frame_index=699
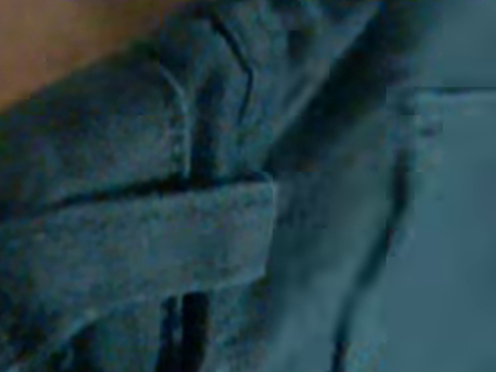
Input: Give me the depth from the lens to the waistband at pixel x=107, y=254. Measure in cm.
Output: 13.9
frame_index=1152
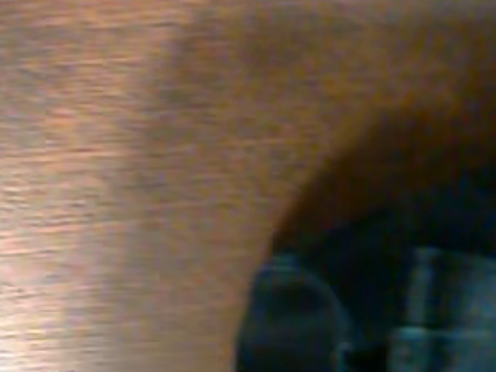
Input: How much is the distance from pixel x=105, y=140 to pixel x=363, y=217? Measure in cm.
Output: 6.5
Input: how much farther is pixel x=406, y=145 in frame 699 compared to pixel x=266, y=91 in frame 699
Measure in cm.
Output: 3.4
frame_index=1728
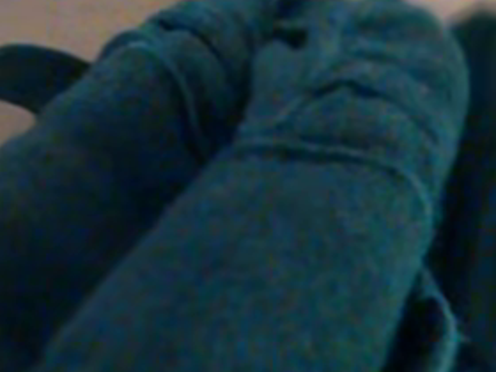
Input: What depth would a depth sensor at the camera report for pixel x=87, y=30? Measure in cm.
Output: 27.2
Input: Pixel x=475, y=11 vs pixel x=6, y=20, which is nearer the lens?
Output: pixel x=6, y=20
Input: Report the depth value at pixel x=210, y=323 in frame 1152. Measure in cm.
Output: 15.6
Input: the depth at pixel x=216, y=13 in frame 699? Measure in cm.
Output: 16.1
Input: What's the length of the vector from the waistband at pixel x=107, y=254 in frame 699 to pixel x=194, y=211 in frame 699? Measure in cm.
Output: 2.7
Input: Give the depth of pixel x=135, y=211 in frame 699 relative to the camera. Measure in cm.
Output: 14.3
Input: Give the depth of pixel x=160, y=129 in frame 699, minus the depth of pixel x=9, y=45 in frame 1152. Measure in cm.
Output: 3.0
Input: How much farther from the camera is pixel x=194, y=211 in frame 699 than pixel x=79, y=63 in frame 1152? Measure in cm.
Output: 3.1
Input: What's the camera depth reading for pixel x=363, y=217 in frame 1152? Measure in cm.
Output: 14.6
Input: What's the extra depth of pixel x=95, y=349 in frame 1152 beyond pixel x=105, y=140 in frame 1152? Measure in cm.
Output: 2.5
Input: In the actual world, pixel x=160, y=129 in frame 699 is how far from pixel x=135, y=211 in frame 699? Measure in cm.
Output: 2.2
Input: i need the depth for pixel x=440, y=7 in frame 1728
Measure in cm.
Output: 32.3
